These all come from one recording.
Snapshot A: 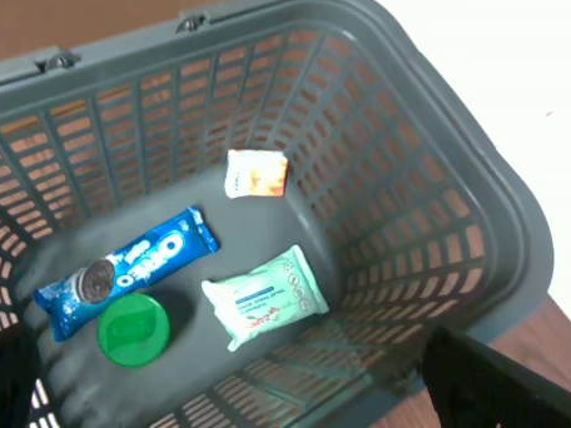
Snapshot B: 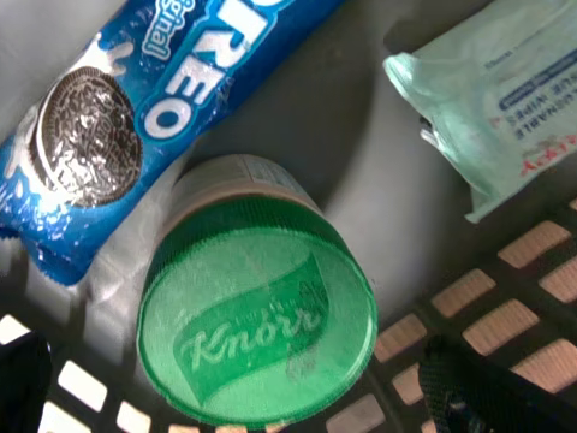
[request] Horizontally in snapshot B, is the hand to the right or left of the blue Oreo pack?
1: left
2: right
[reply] 2
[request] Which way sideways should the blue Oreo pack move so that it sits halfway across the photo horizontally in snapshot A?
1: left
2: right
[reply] 2
